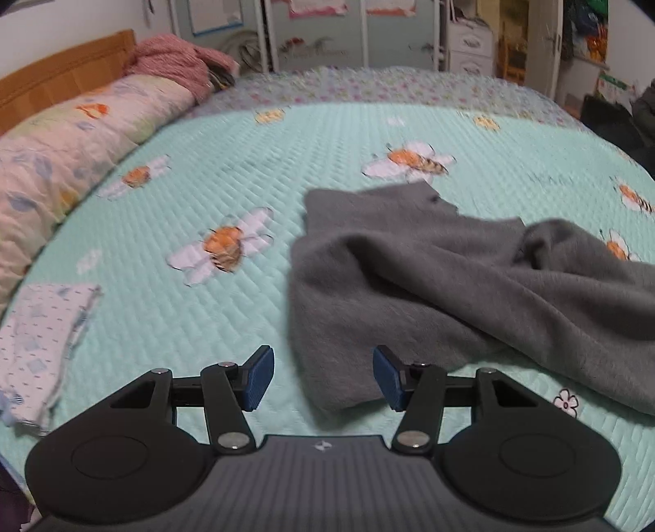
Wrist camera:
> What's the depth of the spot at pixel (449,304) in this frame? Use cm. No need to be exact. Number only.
22
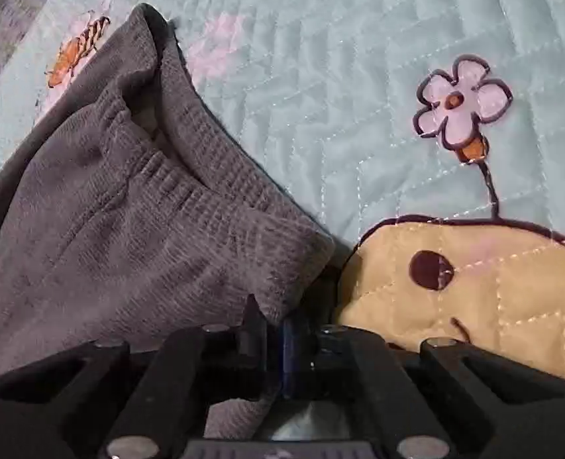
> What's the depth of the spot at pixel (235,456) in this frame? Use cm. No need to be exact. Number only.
6
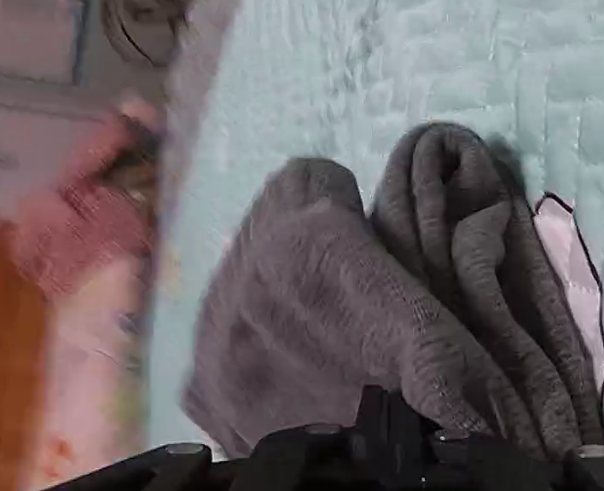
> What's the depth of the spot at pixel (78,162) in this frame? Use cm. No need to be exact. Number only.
155
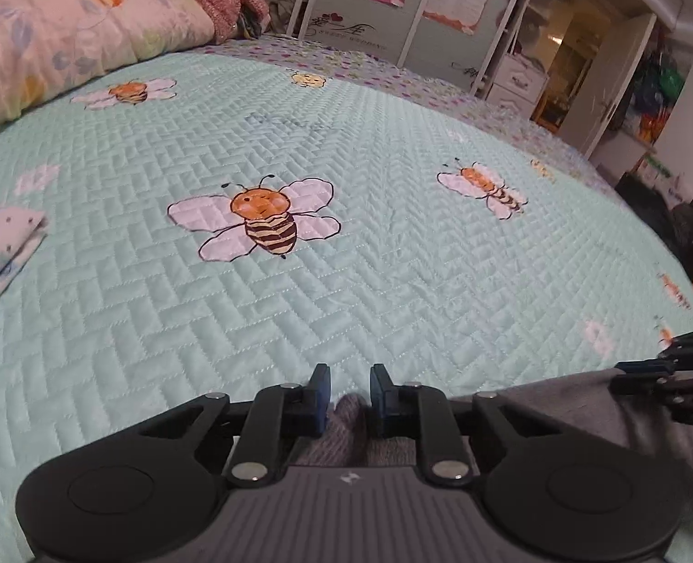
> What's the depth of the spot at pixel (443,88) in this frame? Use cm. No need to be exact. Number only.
111
